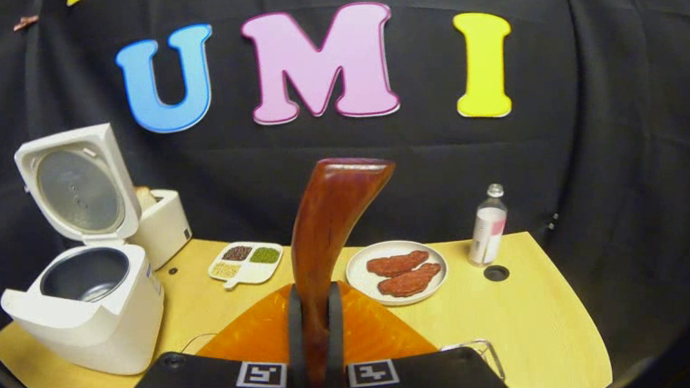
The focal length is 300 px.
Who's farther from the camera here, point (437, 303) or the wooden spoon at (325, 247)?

point (437, 303)

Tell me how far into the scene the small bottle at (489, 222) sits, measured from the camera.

about 50.2 centimetres

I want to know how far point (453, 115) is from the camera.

about 66.0 centimetres

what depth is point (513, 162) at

about 71.0 centimetres

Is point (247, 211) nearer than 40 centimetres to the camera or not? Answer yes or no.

no

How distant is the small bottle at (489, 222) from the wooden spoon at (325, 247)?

about 48.4 centimetres

